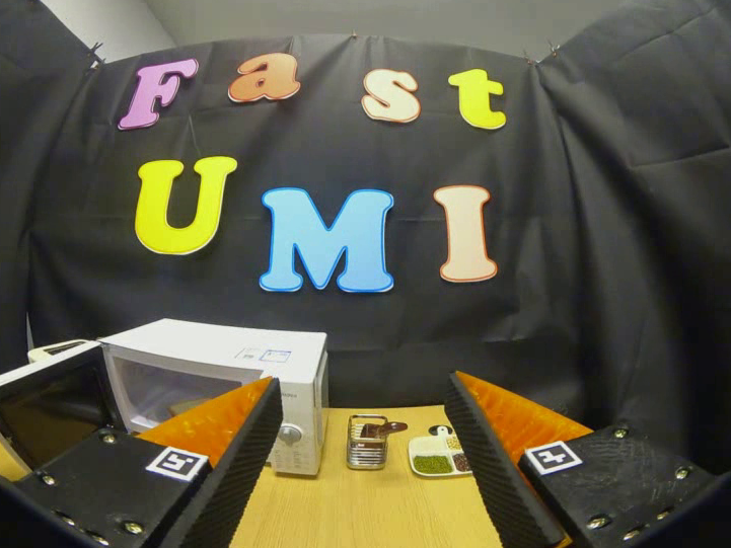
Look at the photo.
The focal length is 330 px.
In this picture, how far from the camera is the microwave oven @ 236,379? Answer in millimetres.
448 millimetres
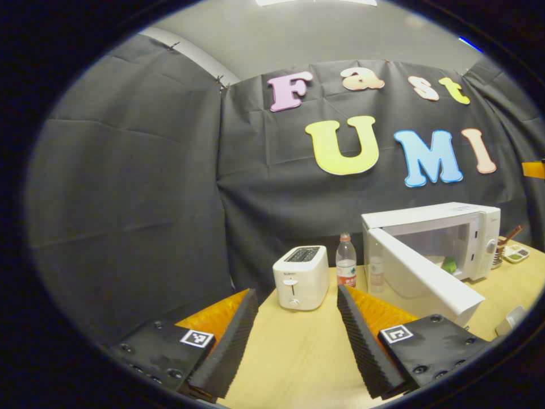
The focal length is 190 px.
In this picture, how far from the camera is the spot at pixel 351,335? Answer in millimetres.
76 millimetres
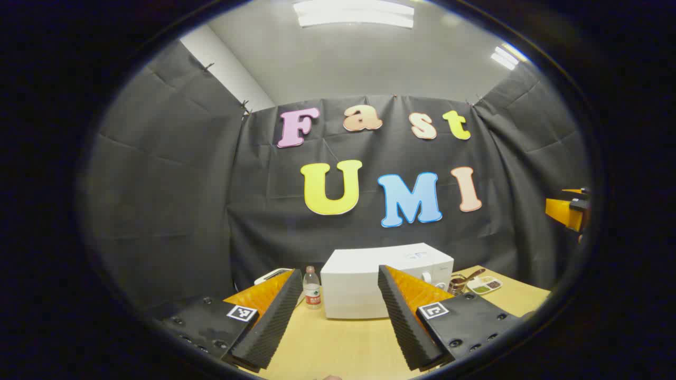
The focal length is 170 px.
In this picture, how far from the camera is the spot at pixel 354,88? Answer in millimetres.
2068 millimetres
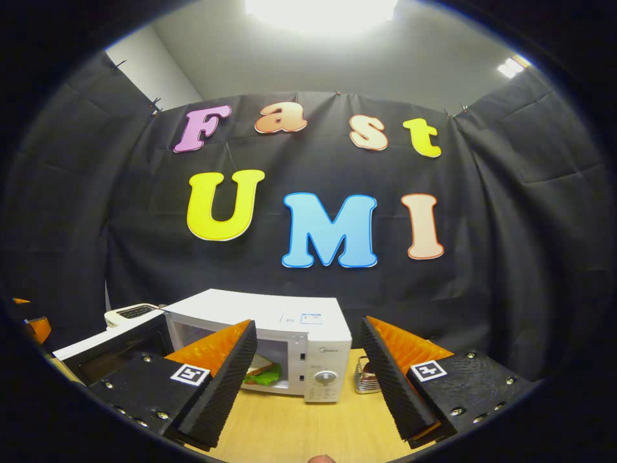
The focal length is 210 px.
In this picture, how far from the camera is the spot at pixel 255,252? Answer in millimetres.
727 millimetres
